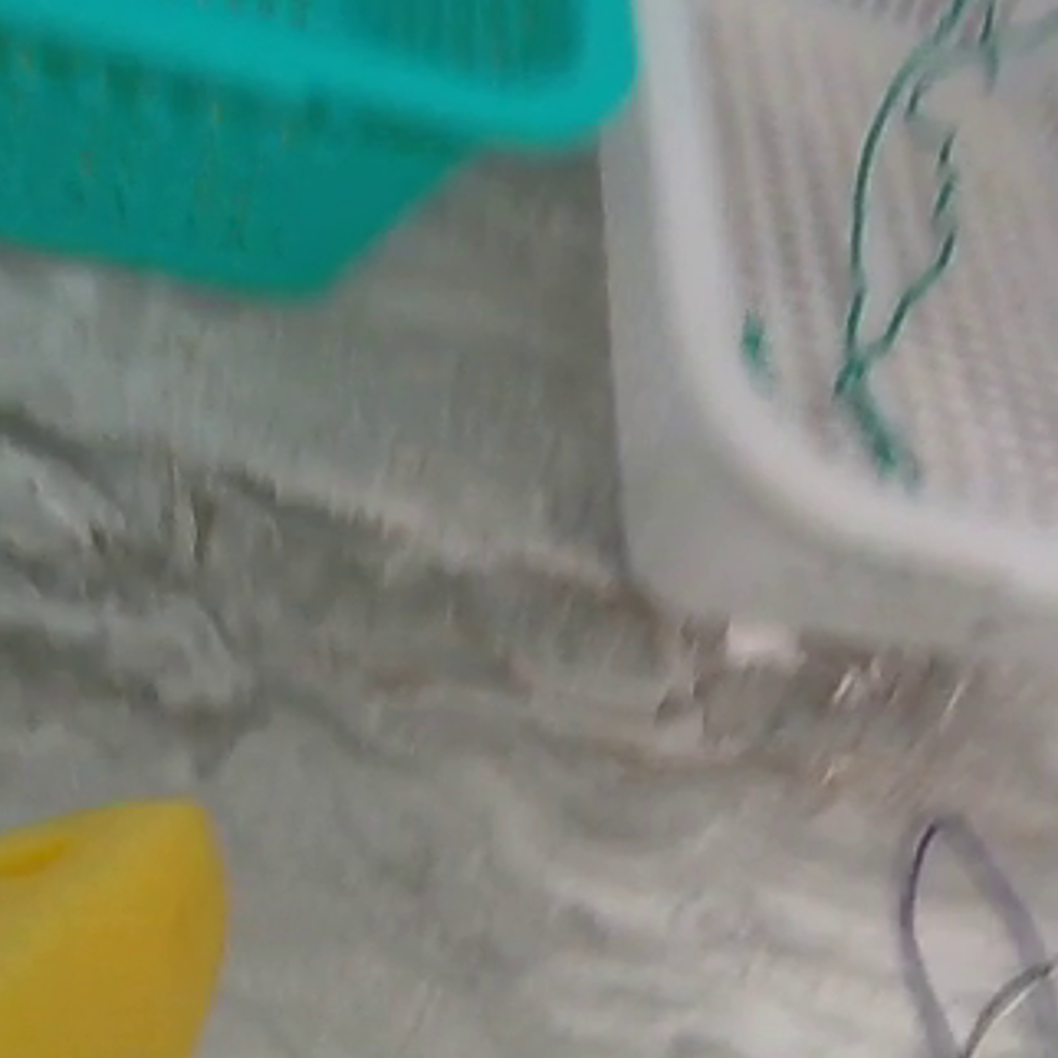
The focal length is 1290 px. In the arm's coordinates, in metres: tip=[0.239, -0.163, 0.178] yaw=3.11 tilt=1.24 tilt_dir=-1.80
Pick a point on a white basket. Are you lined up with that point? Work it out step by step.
White basket: pixel (671, 257)
Spot straight below the gripper: below the picture
Gap right in the picture: about 0.020 m
Gap up in the picture: about 0.132 m
Picture right, in the arm's axes = (cos(yaw), sin(yaw)) = (cos(3.11), sin(3.11)) = (-1.000, 0.032)
Picture up, in the arm's axes = (-sin(yaw), cos(yaw)) = (-0.032, -1.000)
Move = gap right * picture right + gap up * picture up = 0.020 * (-1.000, 0.032) + 0.132 * (-0.032, -1.000) = (-0.024, -0.131) m
New position = tip + move = (0.239, -0.163) + (-0.024, -0.131) = (0.215, -0.294) m
Distance to move = sqrt((-0.024)^2 + (-0.131)^2) = 0.133 m
Lined up (within 0.02 m)? 0.133 >= 0.02, so no
